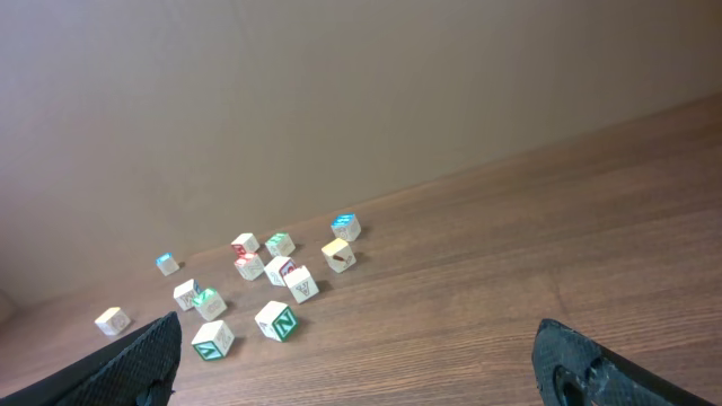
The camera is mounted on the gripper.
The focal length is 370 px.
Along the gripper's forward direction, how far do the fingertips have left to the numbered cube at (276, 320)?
About 239 millimeters
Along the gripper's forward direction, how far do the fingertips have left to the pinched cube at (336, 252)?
About 330 millimeters
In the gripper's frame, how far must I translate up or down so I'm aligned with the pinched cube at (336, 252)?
Down 183 millimeters
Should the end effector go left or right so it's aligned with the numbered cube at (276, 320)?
Left
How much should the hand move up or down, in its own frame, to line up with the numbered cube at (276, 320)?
Down 215 millimeters
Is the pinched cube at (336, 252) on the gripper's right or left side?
Left
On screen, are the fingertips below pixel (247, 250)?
Yes
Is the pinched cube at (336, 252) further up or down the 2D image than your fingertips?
Up
